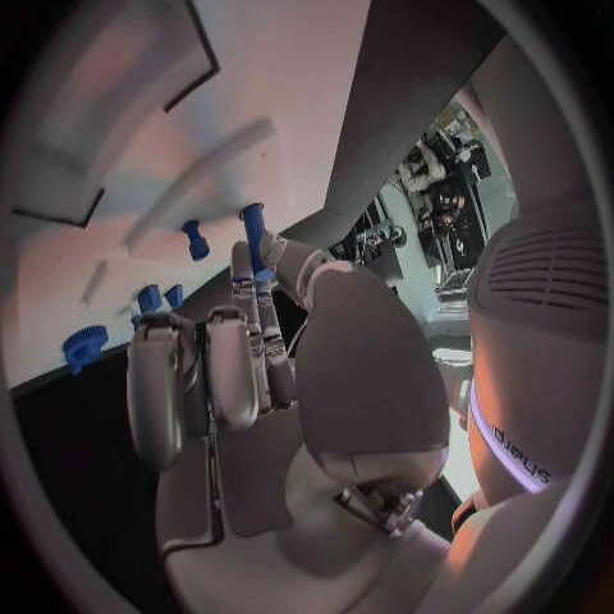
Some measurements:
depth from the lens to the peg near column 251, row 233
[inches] 4.7 inches.
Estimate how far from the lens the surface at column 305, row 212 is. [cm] 21.4 centimeters.
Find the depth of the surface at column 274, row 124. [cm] 7.2 centimeters.
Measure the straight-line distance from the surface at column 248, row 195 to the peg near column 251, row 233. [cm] 2.4 centimeters.
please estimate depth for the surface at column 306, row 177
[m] 0.138 meters.
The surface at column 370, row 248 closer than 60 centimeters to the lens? No.
